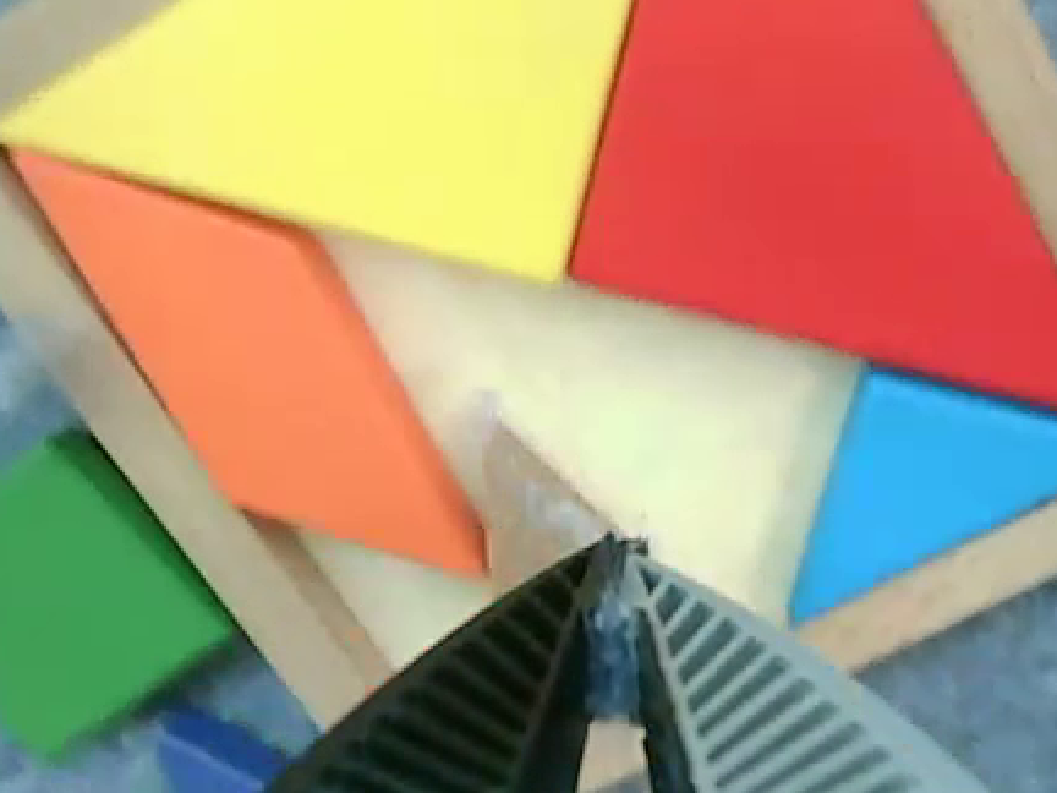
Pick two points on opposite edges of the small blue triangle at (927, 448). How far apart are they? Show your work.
Physical size ≈ 2.3 cm
Edges: (890, 372), (971, 537)
Size in the image = √((971 - 890)² + (537 - 372)²) = 184 px
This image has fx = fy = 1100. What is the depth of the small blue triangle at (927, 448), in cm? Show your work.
Depth = focal length × physical size / size in the image = 1100 × 2.3 / 184 = 13.8 cm
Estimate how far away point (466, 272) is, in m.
0.14
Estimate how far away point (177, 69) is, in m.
0.12
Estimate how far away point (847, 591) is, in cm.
13.6
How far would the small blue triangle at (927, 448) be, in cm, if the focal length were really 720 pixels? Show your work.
Depth = focal length × physical size / size in the image = 720 × 2.3 / 184 = 9.0 cm
